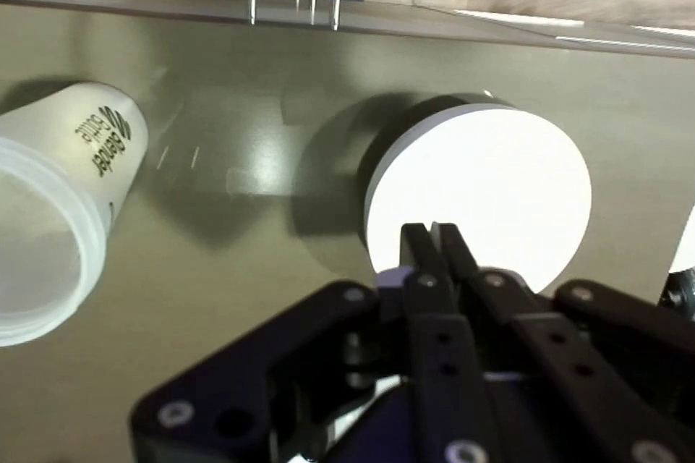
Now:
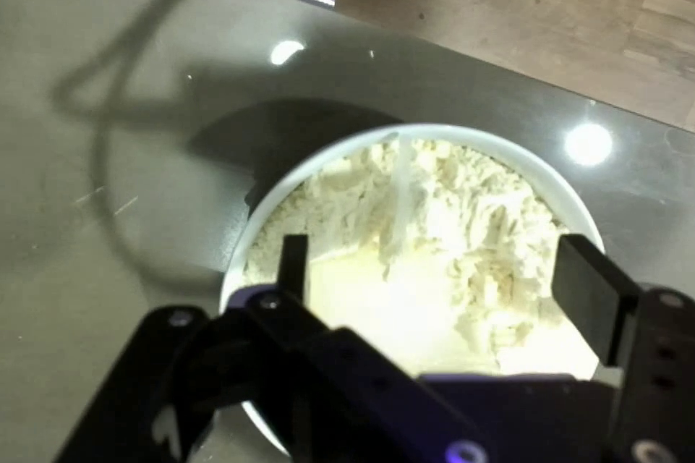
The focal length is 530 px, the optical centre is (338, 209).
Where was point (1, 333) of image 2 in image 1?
[218, 283]
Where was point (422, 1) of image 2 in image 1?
out of view
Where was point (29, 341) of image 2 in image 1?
[236, 284]
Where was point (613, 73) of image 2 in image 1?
out of view
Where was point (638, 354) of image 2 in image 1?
on the gripper
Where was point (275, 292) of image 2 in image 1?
on the gripper
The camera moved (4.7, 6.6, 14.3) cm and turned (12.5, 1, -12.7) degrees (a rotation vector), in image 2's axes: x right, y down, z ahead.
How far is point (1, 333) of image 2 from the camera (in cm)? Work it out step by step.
Same point in image 1: (218, 283)
Lens distortion: small
With the camera's turn undone = (218, 283) rotated by (-12.5, -1, 12.7) degrees = (175, 374)
Disparity in x = 175 - 1 = 174 px
Pixels from centre = 175 - 338 = -163 px
Depth = (focal length × move right - pixels from centre × move ahead) / disparity = (530 × 4.7 - (-163) × 14.3) / 174 = (2491 - (-2330.9)) / 174 = 4821.9 / 174 = 27.7 cm
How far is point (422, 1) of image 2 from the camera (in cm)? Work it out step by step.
Same point in image 1: out of view, so can't triangulate
Depth by eye ≈ 115.2 cm
